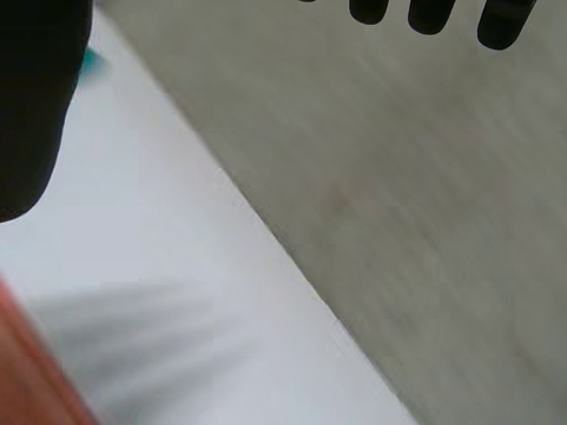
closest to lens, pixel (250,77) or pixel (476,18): pixel (476,18)
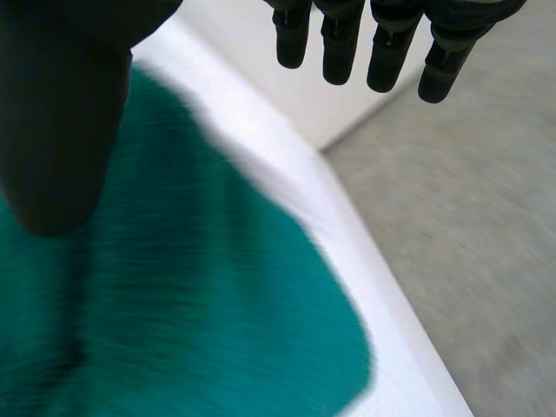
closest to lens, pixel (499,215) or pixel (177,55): pixel (177,55)
